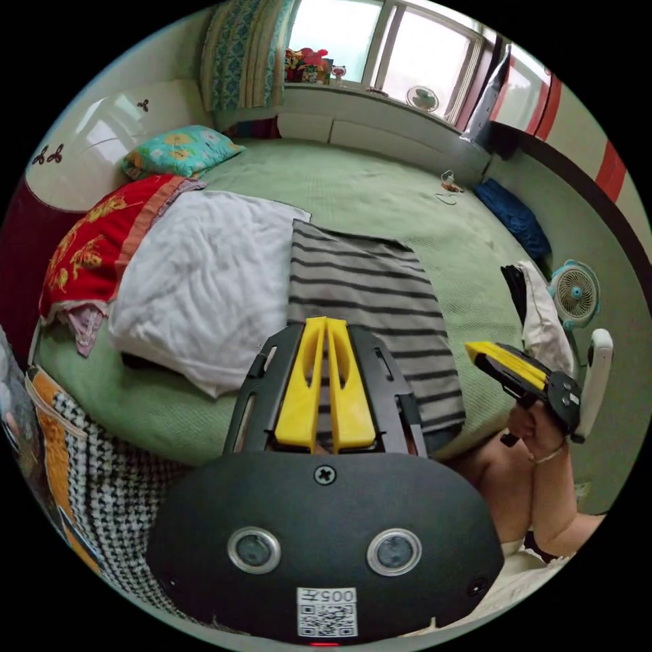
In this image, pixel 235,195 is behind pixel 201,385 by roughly 12 cm.
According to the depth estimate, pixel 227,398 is 28 cm from the camera.
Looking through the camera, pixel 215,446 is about 25 cm away.
